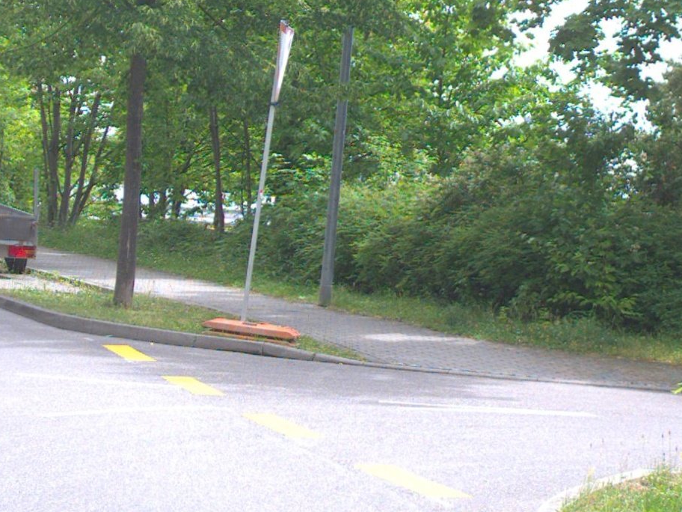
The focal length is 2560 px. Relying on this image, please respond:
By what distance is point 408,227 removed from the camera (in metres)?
30.9

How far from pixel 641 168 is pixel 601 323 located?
4.20 m

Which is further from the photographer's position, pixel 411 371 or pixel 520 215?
pixel 520 215

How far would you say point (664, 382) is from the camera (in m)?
22.5

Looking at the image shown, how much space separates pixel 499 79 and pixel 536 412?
16704 mm

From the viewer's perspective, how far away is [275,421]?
17.0 m

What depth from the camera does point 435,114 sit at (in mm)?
38001

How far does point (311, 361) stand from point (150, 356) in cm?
147

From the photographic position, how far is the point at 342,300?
2964 cm

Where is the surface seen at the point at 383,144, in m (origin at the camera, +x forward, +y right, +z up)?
(35.42, 0.59, 1.53)

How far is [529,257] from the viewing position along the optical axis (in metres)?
26.8

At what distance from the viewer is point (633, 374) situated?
23.0 metres

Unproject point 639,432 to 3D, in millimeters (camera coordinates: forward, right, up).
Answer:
(17929, 2074, -1218)

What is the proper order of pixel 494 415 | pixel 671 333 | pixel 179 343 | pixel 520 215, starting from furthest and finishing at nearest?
pixel 520 215
pixel 671 333
pixel 179 343
pixel 494 415

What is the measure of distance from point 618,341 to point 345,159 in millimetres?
8565

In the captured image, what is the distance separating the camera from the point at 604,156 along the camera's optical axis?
26.6 m

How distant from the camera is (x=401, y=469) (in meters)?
14.4

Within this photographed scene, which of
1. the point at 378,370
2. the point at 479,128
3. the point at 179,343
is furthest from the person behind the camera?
the point at 479,128

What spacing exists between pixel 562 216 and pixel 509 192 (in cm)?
311

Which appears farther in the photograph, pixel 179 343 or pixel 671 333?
pixel 671 333

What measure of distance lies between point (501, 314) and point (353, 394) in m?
7.50

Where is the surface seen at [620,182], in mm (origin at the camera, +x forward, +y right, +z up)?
(26751, 2906, 761)

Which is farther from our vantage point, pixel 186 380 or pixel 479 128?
pixel 479 128
